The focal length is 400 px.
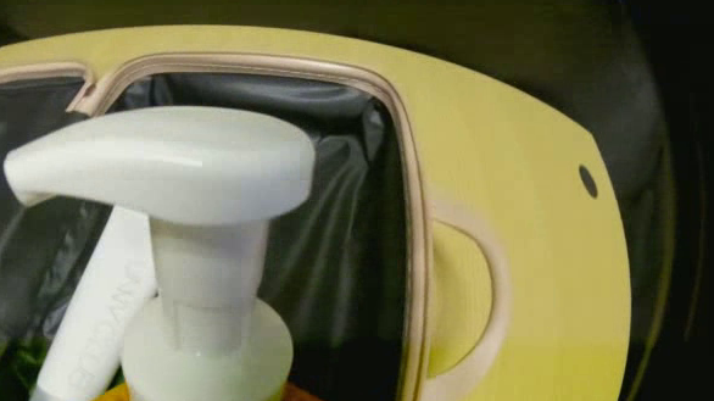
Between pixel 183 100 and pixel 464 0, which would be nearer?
pixel 183 100

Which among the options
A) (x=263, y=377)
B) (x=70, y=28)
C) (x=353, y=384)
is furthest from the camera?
(x=70, y=28)

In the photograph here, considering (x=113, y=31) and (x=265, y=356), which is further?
(x=113, y=31)

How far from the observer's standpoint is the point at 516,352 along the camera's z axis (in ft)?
0.905

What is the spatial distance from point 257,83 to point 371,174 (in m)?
0.105

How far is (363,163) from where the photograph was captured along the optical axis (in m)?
0.281

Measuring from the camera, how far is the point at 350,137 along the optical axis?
0.291 m

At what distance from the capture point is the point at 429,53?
55.7cm

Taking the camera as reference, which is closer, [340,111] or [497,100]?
[340,111]

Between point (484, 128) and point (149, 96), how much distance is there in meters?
0.324

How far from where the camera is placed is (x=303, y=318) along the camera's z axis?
0.709 feet

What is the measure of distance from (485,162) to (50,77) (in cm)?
40.1

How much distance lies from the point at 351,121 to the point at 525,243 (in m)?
0.191

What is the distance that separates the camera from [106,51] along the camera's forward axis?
1.212 ft

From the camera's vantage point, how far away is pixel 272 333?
9.4 cm

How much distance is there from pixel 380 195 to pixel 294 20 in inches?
14.37

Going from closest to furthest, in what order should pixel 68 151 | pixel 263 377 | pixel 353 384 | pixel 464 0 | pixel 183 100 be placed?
pixel 68 151 → pixel 263 377 → pixel 353 384 → pixel 183 100 → pixel 464 0

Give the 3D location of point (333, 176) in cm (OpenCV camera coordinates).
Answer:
(-1.6, -1.9, 27.6)

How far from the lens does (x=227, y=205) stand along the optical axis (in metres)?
0.058

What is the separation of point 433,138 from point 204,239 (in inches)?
13.66

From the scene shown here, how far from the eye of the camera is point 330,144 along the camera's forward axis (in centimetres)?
29.0

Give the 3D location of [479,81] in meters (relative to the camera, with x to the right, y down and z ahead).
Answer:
(0.163, -0.164, 0.465)

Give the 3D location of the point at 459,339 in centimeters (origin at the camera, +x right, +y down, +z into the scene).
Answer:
(8.3, 10.7, 27.4)
